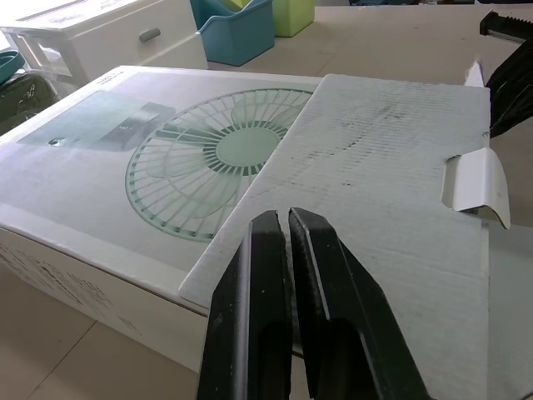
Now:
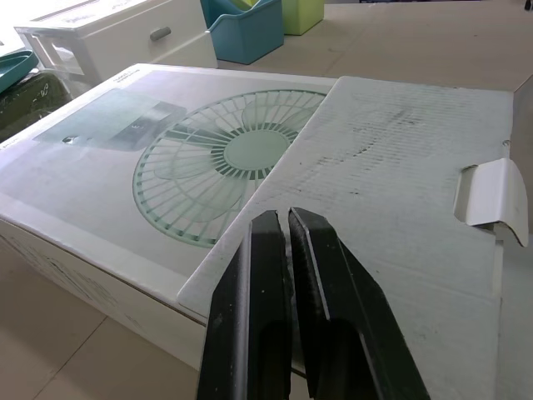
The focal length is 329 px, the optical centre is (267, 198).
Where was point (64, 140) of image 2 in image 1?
[50, 142]
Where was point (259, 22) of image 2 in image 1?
[248, 23]
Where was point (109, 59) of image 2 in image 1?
[98, 60]
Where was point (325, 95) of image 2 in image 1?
[312, 93]
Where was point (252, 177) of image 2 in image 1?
[246, 173]
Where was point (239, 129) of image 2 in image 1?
[229, 127]
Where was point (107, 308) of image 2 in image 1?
[100, 309]
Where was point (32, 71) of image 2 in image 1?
[17, 71]
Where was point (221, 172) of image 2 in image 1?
[214, 169]
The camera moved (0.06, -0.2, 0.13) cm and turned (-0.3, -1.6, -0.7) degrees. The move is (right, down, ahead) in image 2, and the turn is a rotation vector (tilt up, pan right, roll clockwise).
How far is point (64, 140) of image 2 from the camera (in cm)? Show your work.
Match in image 1: (50, 142)
Lens distortion: small
With the camera's turn undone = (50, 142) rotated by (0.3, 1.6, 0.7) degrees = (63, 139)
Parallax in x = 63 - 64 = -1 px, too small to triangulate
Estimated depth ~ 17.6 cm
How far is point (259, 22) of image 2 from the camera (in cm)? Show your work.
Match in image 1: (248, 23)
Lens distortion: small
With the camera's turn undone = (248, 23) rotated by (0.3, 1.6, 0.7) degrees = (259, 21)
Parallax in y = 21 - 22 = -1 px, too small to triangulate
Estimated depth ~ 42.7 cm
